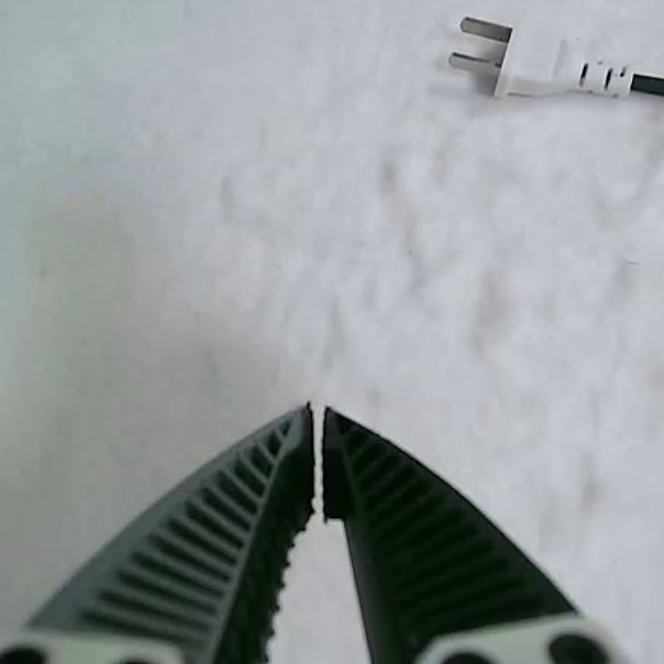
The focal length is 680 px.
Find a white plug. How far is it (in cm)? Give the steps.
Location: (540, 64)
Endpoints: (454, 54), (629, 69)
Size in pixels = √((629 − 454)² + (69 − 54)²) = 176 px
True size ≈ 5.1 cm
Distance from the camera = focal length × true size ÷ size in pixels = 680 × 5.1 ÷ 176 = 19.7 cm
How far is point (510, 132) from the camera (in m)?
0.203
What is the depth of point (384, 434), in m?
0.184
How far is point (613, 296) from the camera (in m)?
0.183
